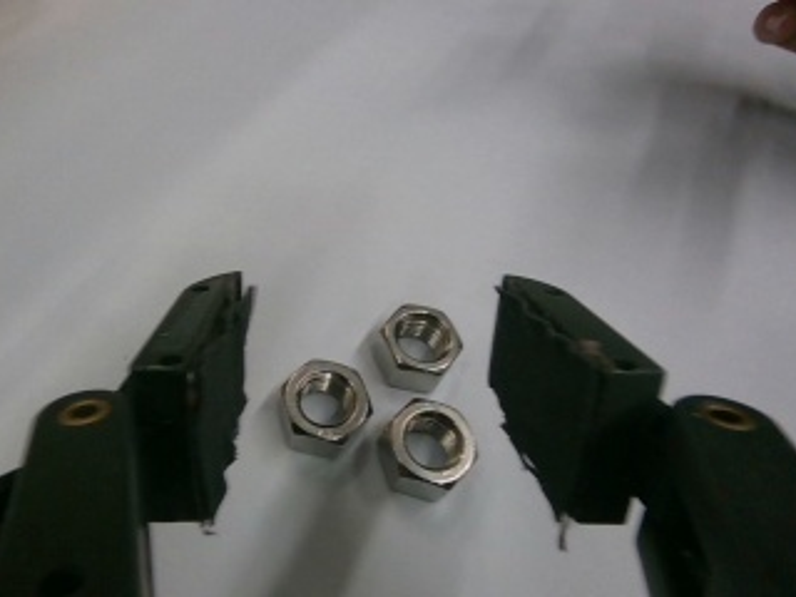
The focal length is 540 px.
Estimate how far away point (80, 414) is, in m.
0.068
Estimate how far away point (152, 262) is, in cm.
16.1
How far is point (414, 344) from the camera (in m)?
0.154
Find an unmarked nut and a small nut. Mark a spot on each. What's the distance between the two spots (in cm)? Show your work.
Unmarked nut: pixel (419, 347), depth ≈ 15.4 cm
Small nut: pixel (329, 379), depth ≈ 14.0 cm
Difference across the image ≈ 2.7 cm
Depth difference = 15.4 - 14.0 = 1.4 cm
Straight-line distance = √(difference across the image² + depth difference²) = √(2.7² + 1.4²) = 3.0 cm
